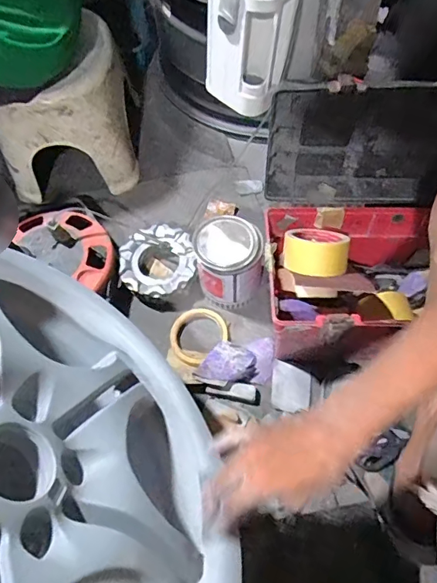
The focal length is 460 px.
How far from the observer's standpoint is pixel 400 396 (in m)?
0.40

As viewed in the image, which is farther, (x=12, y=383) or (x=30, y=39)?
(x=30, y=39)

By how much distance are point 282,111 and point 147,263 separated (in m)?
0.36

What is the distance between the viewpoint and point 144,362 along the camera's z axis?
588mm

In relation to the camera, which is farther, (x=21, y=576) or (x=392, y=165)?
(x=392, y=165)

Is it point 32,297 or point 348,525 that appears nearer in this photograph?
point 32,297

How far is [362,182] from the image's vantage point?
2.204 feet

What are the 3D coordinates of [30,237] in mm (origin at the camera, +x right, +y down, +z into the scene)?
(-301, -88, 747)

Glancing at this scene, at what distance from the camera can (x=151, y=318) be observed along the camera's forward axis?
77.8cm

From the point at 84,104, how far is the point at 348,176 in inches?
16.85

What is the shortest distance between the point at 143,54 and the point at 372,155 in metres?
0.62

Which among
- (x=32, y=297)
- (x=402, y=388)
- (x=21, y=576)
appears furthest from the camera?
(x=32, y=297)

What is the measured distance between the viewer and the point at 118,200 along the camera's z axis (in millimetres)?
870

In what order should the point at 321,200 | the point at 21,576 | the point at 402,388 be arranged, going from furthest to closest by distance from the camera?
the point at 321,200
the point at 402,388
the point at 21,576

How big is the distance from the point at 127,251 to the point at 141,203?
133mm

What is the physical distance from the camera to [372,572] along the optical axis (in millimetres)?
588

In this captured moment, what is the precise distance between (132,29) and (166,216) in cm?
49.9

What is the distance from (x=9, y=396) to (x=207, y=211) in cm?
50.5

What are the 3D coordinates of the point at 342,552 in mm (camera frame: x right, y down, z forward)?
(155, 325, 601)

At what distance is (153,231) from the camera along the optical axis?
2.605ft

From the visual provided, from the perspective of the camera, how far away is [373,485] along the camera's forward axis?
0.61m

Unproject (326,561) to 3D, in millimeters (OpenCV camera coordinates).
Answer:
(134, 332, 596)

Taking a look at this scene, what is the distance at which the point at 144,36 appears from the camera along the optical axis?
996 mm
